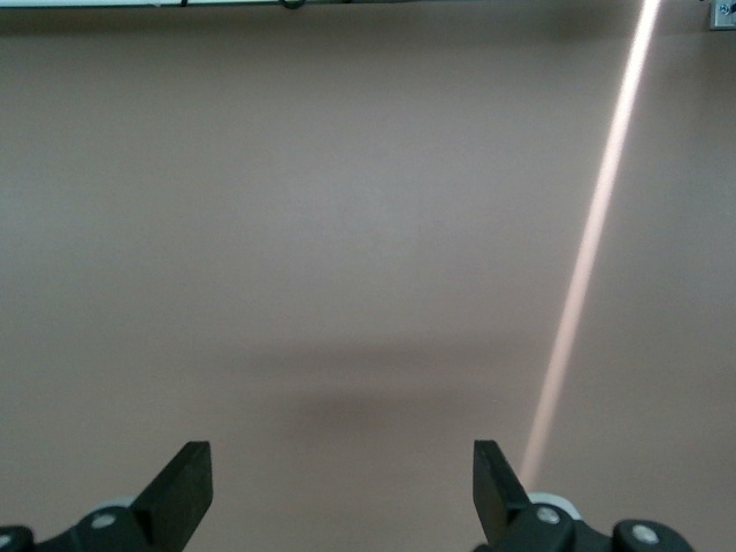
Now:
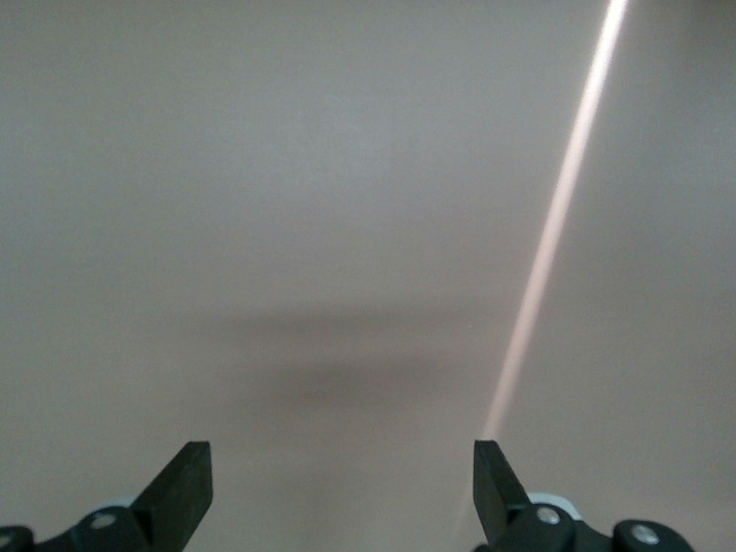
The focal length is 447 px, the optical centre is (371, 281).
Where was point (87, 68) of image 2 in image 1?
[151, 169]
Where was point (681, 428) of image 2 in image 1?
[718, 511]
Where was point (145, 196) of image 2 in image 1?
[194, 279]
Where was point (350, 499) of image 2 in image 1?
out of view
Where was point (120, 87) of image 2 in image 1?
[177, 185]
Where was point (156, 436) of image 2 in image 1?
hidden
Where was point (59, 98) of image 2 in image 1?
[125, 194]
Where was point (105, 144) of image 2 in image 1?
[161, 233]
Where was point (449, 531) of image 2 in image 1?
out of view
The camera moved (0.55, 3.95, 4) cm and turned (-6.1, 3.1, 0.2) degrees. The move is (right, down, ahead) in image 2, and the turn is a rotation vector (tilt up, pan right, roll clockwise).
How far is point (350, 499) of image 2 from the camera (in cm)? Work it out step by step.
Match in image 1: out of view, so can't triangulate
Depth by eye ≈ 61.3 cm
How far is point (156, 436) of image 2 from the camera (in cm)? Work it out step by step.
Match in image 1: hidden, so can't triangulate
Depth by eye ≈ 58.8 cm
